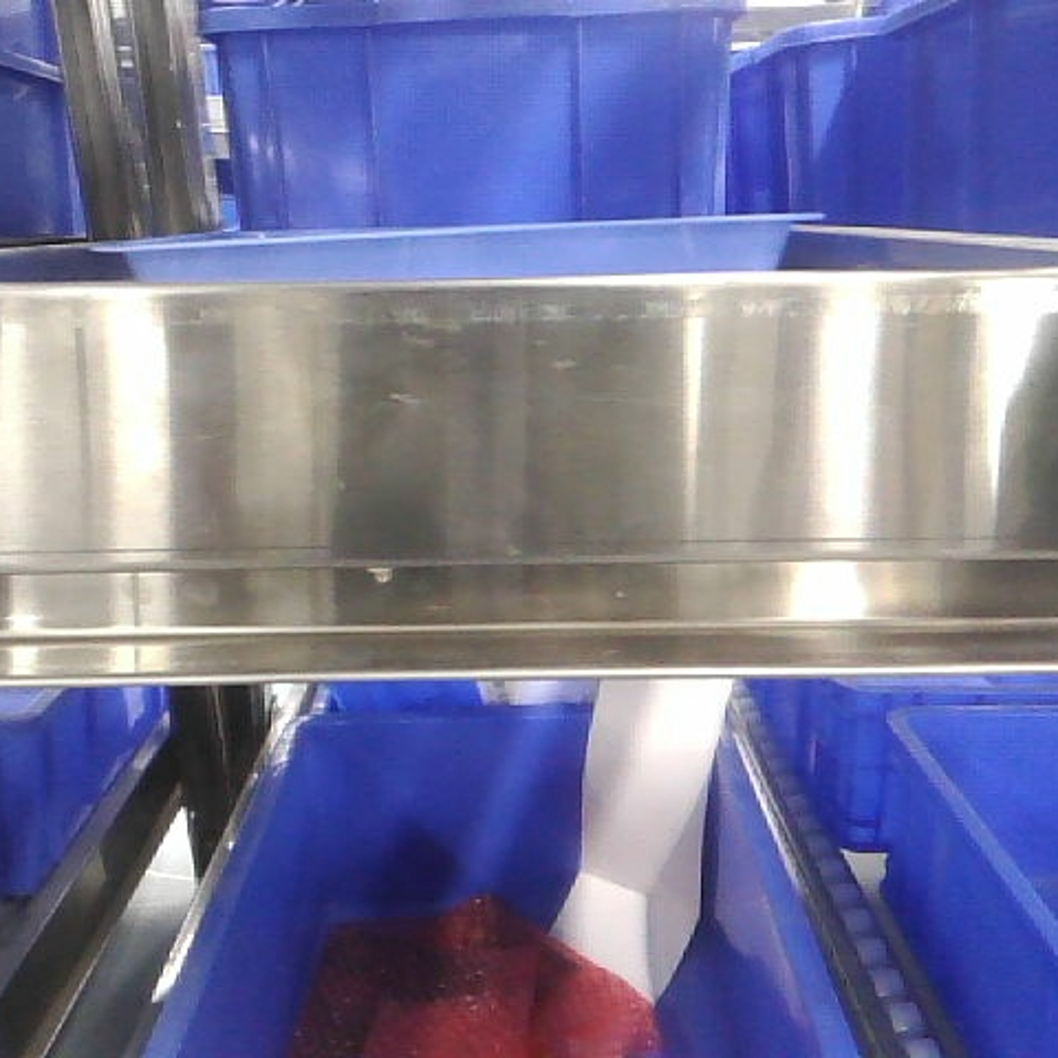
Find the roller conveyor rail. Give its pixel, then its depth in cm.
(823, 873), 97.7 cm
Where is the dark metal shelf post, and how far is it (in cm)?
(133, 69), 95.5 cm
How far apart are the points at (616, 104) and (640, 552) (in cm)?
54.2
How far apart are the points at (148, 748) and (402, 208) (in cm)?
70.3
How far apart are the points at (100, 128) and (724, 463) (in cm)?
94.0
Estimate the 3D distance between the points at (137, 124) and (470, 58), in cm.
40.2
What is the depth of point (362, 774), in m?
0.886
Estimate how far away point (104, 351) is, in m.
0.252
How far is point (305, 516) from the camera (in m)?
0.262
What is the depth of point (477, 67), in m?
0.717
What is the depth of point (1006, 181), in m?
0.640
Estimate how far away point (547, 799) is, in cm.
88.7
